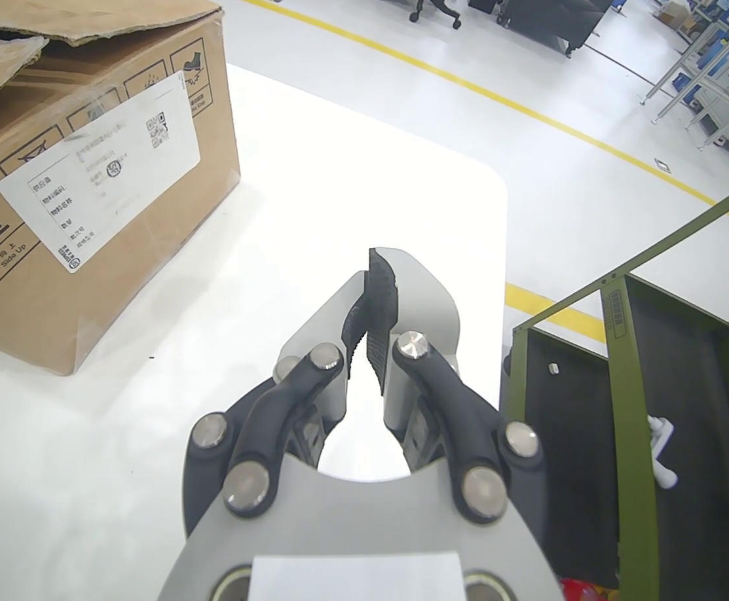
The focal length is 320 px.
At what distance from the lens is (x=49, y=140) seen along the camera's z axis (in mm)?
141

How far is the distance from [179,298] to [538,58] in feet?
10.31

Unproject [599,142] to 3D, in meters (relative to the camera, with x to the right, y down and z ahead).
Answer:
(1.523, -1.018, 1.858)

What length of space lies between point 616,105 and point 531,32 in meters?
1.03

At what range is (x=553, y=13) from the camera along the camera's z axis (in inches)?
87.18

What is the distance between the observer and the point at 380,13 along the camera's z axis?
6.427ft

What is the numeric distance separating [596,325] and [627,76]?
3021 mm

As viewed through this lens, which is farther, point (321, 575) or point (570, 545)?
point (570, 545)

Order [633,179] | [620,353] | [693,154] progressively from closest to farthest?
[620,353], [633,179], [693,154]

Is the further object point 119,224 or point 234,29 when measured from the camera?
point 234,29

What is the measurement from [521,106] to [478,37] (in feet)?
2.79

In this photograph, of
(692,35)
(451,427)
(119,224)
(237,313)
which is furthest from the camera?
(692,35)

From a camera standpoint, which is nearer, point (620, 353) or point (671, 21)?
point (620, 353)

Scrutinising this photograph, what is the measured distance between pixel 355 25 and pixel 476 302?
2289mm

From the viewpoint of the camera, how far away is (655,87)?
2.28 m

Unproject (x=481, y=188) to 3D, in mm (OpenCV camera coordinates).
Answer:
(158, -153, 419)

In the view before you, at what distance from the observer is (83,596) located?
0.597 ft

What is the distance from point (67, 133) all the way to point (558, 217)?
1.71 m

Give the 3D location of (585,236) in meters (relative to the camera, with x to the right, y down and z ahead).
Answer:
(1.045, -0.297, 1.421)

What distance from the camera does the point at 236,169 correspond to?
1.042 ft

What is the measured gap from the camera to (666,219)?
1.66 meters

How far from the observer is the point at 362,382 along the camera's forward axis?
0.28 metres

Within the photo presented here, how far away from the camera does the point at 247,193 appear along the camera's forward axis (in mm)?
334
